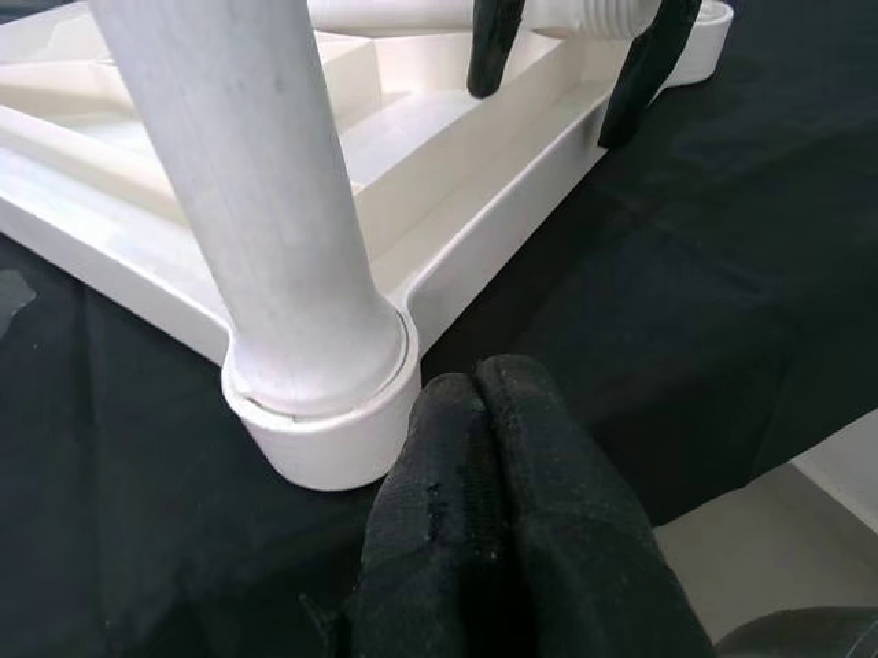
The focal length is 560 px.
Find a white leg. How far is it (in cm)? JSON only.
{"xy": [224, 74], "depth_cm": 9.9}
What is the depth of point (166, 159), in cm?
10.9
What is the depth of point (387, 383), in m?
0.148
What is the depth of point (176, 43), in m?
0.095
